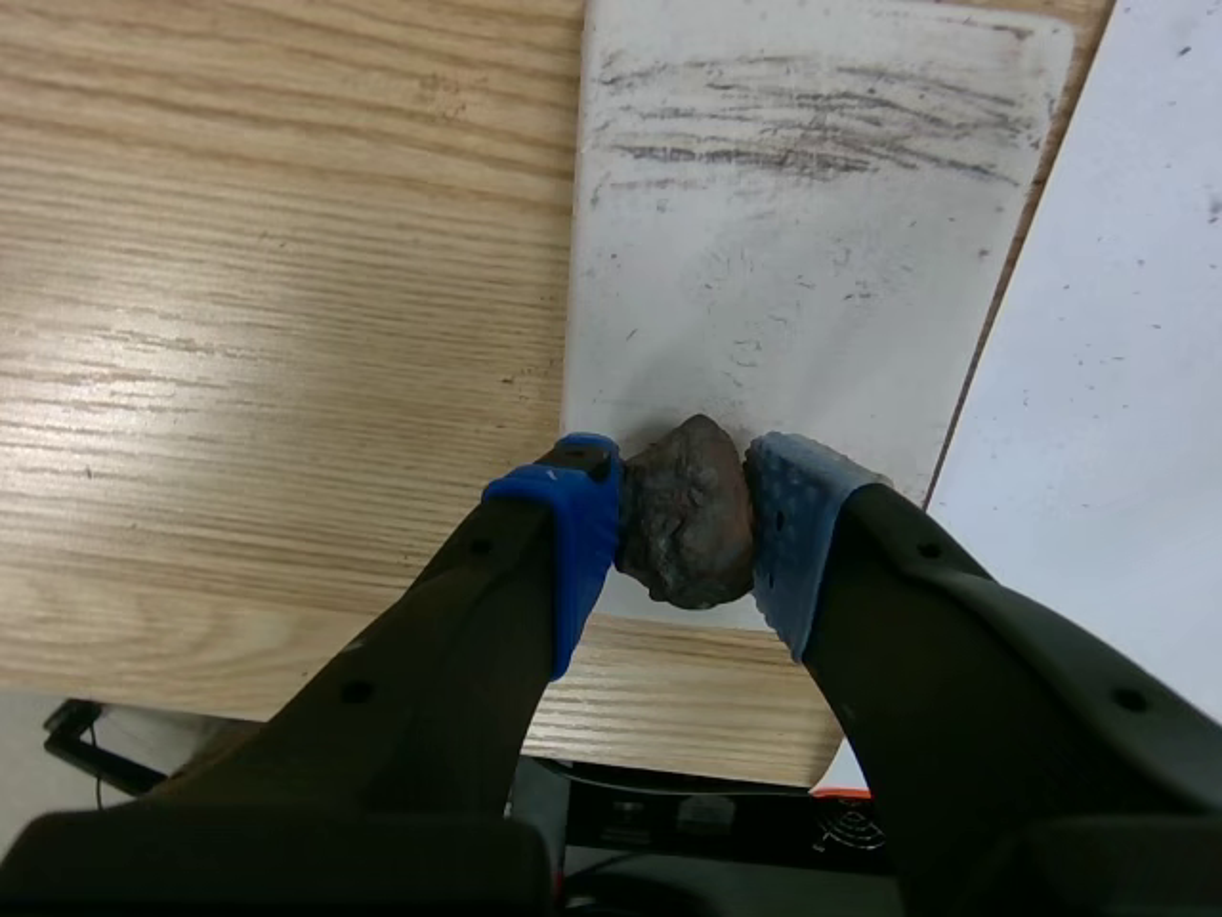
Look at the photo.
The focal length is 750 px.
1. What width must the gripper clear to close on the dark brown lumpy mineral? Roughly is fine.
23 millimeters
